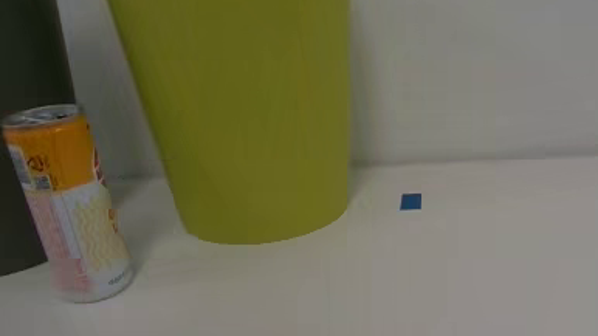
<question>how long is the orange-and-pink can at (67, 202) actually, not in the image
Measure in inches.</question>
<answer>Around 5.5 in, longest side.</answer>
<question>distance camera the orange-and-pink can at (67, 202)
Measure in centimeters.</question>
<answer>It's 40.9 cm away.</answer>
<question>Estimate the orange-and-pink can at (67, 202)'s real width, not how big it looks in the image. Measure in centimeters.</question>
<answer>5.1 cm or so.</answer>
